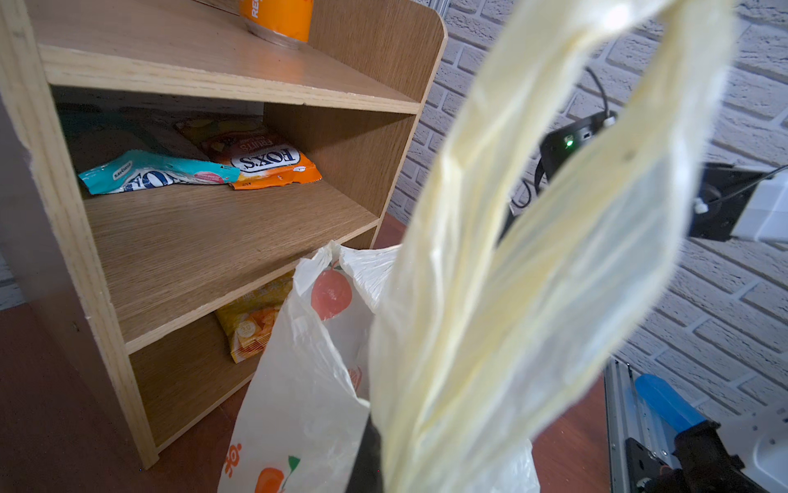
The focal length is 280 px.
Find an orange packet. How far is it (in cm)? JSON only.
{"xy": [242, 144], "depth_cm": 37.6}
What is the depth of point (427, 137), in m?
0.76
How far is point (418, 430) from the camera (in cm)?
6.4
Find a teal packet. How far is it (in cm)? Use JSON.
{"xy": [140, 170], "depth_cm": 26.5}
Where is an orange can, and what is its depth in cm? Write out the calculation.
Location: (277, 19)
Endpoints: (246, 24), (310, 24)
Size in the image = 310 - 246 = 64 px
Actual size ≈ 6.0 cm
Depth = focal length * actual size / size in the image = 280 * 6.0 / 64 = 26.2 cm
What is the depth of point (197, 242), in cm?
25.6
